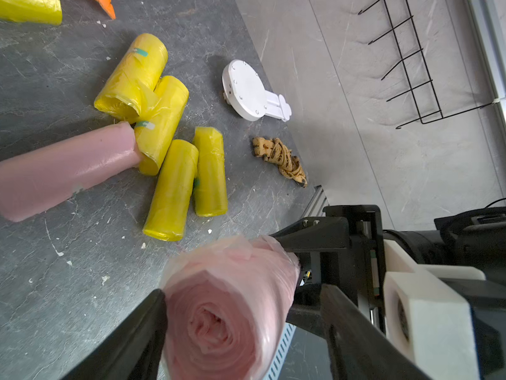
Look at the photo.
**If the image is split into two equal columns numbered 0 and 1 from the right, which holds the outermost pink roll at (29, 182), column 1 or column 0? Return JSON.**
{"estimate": "column 1"}

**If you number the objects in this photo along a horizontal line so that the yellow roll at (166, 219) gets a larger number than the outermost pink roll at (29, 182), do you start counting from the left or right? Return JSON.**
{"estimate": "left"}

